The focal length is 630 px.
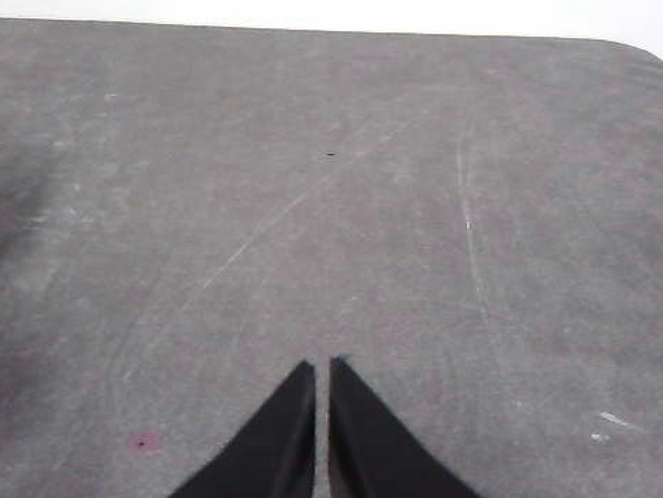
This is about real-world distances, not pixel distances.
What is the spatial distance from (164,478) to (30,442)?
55mm

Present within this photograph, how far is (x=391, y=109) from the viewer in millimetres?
526

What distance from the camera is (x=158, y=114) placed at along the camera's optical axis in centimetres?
48.2

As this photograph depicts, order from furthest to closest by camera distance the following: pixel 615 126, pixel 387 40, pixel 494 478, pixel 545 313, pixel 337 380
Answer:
pixel 387 40 > pixel 615 126 > pixel 545 313 > pixel 494 478 > pixel 337 380

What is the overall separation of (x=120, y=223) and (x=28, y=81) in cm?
23.3

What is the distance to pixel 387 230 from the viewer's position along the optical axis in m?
0.38

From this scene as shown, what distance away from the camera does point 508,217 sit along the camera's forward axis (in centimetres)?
39.9

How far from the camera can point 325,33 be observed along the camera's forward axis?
679mm

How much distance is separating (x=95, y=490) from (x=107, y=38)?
0.50 m

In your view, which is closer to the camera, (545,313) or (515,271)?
(545,313)

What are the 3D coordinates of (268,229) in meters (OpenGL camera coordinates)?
(-0.037, 0.012, -0.369)

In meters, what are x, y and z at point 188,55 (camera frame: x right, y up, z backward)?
(-0.135, 0.182, -0.592)

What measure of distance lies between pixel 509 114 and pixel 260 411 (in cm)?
48.0

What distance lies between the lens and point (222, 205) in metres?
0.39

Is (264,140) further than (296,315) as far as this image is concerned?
Yes

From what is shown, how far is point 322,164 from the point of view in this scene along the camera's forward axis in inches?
17.23

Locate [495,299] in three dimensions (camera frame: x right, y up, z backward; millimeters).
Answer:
(85, -26, -333)

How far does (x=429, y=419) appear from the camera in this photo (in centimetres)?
26.6

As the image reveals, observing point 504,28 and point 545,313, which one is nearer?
point 545,313

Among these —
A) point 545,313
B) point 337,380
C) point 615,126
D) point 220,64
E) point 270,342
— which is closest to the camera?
point 337,380

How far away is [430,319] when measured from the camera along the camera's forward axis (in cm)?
31.6

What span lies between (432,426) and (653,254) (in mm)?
198

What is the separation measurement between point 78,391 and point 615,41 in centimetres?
69.2
